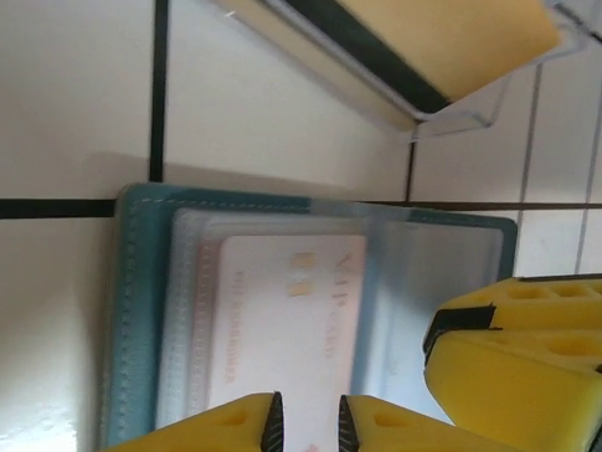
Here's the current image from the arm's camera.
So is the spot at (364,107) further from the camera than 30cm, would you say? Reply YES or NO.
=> NO
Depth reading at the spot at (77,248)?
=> I'd say 10.5cm.
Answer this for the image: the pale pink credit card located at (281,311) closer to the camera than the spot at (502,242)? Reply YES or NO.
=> YES
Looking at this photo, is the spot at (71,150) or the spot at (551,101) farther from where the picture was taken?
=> The spot at (551,101), I'd say.
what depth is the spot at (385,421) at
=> Close to 7.8cm.
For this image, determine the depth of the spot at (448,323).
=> The spot at (448,323) sits about 13.3cm away.
